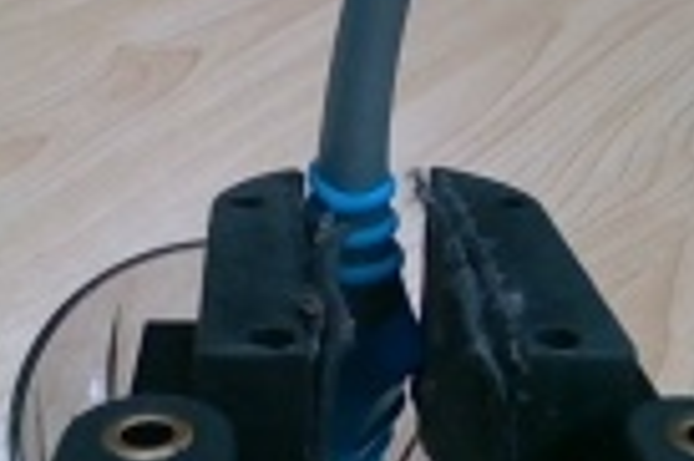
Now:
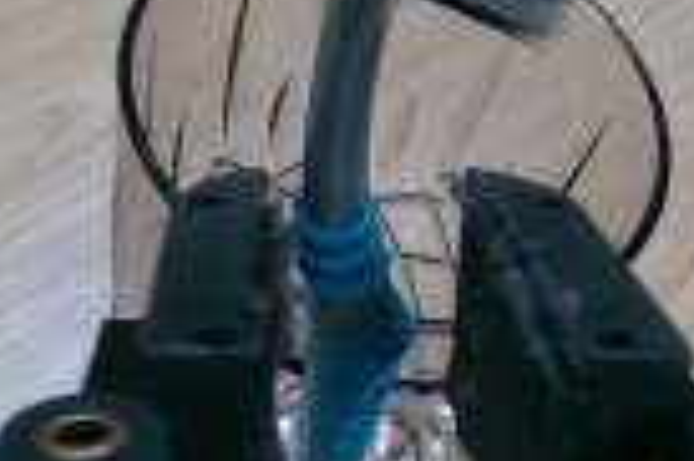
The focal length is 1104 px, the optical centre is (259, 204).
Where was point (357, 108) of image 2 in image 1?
on the gripper
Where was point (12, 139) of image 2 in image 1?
out of view
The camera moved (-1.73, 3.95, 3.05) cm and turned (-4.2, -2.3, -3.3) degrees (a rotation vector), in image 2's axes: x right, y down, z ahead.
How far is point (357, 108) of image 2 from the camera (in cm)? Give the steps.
In image 1: it moves with the camera, so can't triangulate
Depth: about 7.6 cm
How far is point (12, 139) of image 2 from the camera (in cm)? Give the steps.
In image 1: out of view, so can't triangulate
Depth: about 25.9 cm
